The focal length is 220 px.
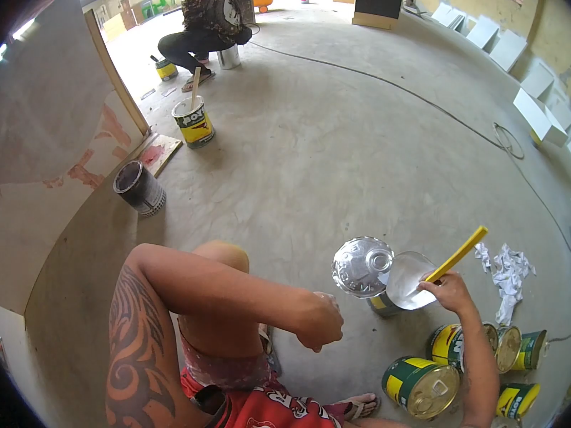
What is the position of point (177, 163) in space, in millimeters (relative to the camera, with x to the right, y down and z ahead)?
(-519, -234, 939)

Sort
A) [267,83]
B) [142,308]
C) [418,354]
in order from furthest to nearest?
[267,83] → [418,354] → [142,308]

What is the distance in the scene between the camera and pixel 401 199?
2.552ft

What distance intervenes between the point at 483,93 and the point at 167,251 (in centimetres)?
275.4

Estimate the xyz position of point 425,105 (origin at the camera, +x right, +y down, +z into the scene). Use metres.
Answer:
(0.884, -0.686, 1.057)

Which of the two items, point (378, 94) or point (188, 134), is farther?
point (378, 94)

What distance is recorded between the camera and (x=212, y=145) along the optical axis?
3.196 ft

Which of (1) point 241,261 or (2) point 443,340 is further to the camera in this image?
(2) point 443,340

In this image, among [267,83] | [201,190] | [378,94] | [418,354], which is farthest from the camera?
[267,83]

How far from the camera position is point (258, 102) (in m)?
1.112

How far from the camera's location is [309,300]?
0.250 meters

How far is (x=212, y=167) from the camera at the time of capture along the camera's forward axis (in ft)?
2.993

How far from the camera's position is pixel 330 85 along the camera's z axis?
115.1 cm

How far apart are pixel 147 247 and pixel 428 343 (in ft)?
2.623

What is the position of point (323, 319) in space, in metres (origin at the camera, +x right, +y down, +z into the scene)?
(0.047, 0.134, 0.252)

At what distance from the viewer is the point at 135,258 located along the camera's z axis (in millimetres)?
233

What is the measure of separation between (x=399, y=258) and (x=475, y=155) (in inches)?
36.14

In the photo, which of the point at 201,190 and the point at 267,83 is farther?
the point at 267,83

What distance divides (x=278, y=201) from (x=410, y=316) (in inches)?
24.62

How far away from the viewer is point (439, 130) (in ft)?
3.106

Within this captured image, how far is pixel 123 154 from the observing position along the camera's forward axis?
3.187ft

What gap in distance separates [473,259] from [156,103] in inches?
81.51

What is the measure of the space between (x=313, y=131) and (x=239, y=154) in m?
0.357
